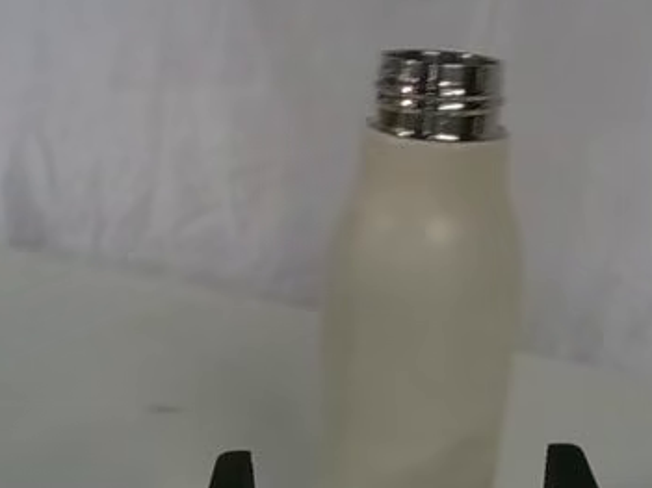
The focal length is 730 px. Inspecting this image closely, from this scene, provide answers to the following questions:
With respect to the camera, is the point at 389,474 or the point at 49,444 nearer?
the point at 389,474

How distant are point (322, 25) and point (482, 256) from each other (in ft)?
1.267

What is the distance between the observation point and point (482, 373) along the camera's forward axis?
229 mm

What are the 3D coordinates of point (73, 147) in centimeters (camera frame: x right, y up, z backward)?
(-23.2, 8.9, -68.7)

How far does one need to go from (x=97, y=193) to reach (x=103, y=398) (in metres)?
0.292

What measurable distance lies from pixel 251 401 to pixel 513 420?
161 mm

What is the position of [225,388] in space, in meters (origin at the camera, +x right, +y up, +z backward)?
(-0.062, -0.091, -0.464)

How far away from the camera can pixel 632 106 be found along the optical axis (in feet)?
1.622

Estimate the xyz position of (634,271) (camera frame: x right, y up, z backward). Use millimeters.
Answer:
(229, -21, -528)

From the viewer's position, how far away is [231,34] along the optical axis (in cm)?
59.2

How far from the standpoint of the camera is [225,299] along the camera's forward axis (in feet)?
1.921

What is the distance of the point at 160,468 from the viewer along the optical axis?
0.389m

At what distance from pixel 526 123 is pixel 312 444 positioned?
274 millimetres

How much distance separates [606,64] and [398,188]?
1.128ft

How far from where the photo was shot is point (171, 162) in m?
0.653

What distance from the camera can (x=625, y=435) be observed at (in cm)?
43.1

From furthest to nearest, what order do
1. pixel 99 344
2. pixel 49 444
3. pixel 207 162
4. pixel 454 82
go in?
pixel 207 162 → pixel 99 344 → pixel 49 444 → pixel 454 82

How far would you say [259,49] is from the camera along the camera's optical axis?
0.587m

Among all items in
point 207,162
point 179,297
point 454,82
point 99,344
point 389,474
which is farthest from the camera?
point 207,162

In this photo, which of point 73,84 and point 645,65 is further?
point 73,84

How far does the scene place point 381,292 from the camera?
0.719 ft

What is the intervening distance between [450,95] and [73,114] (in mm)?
542
